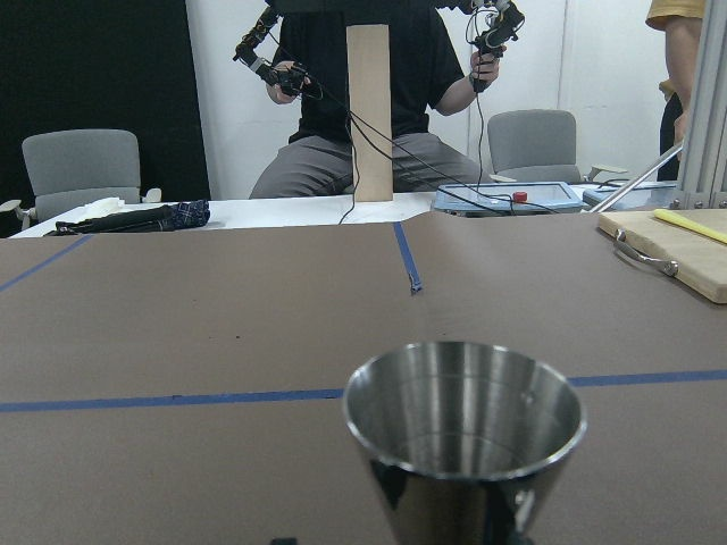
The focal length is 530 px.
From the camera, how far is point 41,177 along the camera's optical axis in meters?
2.195

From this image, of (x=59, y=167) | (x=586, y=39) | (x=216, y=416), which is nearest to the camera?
(x=216, y=416)

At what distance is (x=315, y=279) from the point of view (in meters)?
0.510

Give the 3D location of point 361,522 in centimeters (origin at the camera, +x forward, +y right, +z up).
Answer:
(22.8, -0.1, -10.7)

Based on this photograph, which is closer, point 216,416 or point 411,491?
point 411,491

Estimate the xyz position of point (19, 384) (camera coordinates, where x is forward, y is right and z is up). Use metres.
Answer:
(0.350, -0.229, -0.073)

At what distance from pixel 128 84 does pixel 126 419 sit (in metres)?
2.308

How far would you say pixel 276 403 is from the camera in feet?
1.037

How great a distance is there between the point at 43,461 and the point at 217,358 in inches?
4.84

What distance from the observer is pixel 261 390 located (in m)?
0.331

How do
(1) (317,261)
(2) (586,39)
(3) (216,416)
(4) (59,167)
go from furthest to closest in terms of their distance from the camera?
1. (2) (586,39)
2. (4) (59,167)
3. (1) (317,261)
4. (3) (216,416)

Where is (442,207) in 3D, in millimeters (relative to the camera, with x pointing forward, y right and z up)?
(1109, 164, 144)

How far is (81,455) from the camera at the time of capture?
27.8 cm

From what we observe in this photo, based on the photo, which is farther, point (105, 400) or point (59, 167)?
point (59, 167)

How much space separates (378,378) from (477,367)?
0.025 metres

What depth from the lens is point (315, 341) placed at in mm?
390

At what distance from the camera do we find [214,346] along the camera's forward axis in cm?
38.9

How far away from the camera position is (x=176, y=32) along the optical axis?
220.3cm

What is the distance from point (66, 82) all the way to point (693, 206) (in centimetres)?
240.6

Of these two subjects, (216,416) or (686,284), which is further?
(686,284)

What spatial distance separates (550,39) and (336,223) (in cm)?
185.1

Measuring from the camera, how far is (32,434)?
0.297m

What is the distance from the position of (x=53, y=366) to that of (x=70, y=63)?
2.305 meters
